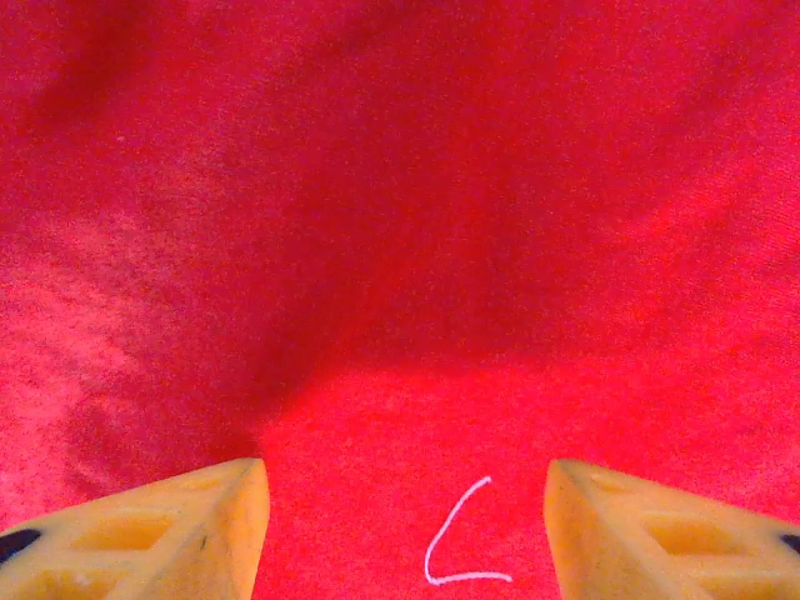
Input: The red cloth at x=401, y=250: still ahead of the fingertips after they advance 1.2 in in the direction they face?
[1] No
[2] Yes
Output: [1] No
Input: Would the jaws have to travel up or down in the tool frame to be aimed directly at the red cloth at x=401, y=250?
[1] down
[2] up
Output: [2] up
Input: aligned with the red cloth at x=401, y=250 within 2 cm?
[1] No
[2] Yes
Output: [1] No
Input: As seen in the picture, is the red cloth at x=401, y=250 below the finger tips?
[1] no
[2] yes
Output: [1] no
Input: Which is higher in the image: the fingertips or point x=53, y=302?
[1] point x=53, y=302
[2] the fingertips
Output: [1] point x=53, y=302
